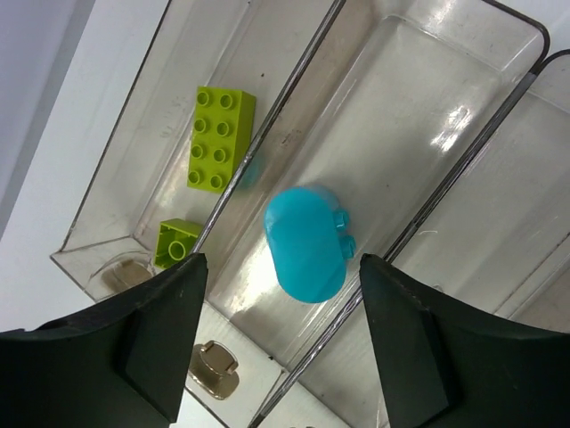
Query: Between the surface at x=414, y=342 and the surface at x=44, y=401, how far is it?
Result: Approx. 0.078 meters.
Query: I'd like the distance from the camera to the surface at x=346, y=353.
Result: Approx. 0.226 meters.
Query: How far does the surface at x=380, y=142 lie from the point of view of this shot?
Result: Approx. 0.203 meters.
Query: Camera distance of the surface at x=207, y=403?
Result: Approx. 0.201 meters.
